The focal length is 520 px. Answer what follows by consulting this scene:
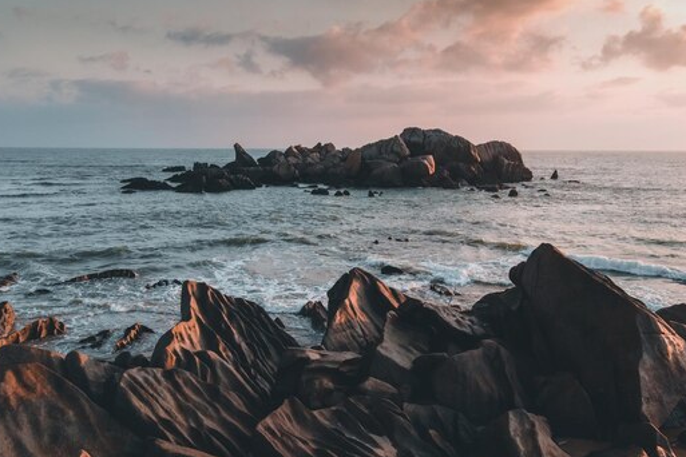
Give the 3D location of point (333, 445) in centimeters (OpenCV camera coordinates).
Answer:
(-11, 250, 592)

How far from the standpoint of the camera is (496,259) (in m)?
22.5

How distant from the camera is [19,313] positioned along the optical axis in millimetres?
14076

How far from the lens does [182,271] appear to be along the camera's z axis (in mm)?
19671

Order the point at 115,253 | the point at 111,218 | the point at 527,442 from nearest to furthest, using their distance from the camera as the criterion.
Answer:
the point at 527,442
the point at 115,253
the point at 111,218

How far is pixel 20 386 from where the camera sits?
5.43 metres

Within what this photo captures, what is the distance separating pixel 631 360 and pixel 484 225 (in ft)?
86.3

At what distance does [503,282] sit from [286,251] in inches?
391

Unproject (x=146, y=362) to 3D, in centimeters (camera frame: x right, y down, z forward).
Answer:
(-303, 207, 791)

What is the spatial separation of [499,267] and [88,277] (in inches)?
602

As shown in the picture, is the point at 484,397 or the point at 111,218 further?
the point at 111,218

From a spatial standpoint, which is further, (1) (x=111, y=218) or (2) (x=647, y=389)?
(1) (x=111, y=218)

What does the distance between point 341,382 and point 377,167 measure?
5416cm

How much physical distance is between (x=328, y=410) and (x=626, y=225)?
1303 inches

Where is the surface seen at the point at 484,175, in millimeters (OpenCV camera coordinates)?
(18584, -6898, 68709)

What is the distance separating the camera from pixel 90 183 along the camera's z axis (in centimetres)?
6489

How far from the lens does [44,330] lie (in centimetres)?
1218

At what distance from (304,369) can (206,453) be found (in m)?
2.44

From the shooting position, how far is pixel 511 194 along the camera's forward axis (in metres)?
53.0

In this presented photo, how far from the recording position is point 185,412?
6.04m

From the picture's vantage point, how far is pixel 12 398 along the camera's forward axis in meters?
5.30

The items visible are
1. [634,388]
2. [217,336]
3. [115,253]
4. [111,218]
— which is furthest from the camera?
[111,218]

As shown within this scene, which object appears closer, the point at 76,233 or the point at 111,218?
the point at 76,233
